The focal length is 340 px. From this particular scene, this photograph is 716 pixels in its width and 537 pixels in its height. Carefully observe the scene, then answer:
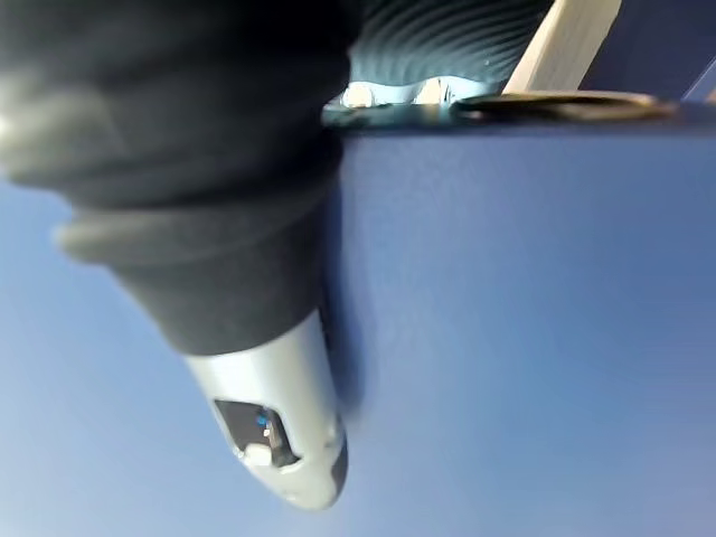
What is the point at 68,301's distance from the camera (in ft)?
0.36

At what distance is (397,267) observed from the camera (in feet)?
0.28

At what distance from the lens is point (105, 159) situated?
52 mm

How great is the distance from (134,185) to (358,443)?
0.09 metres

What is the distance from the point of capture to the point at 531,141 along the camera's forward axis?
0.236ft

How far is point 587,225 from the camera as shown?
0.08 metres

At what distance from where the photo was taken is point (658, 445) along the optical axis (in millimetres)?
95

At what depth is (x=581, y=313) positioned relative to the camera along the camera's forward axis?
0.272 ft

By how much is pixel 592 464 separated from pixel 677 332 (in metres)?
0.05

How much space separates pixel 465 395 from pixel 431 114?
2.90 inches

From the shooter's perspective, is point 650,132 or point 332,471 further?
point 332,471

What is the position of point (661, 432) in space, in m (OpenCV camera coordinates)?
(0.088, 0.042, 0.093)

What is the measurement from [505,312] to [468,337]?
11mm

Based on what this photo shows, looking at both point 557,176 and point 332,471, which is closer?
point 557,176

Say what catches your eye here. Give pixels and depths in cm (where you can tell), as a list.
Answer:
- pale wooden strip [566, 45]
- blue folder [515, 337]: 8.7 cm

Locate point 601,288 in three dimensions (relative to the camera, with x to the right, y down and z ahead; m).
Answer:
(0.060, 0.002, 0.080)

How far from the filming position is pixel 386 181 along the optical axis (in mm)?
77
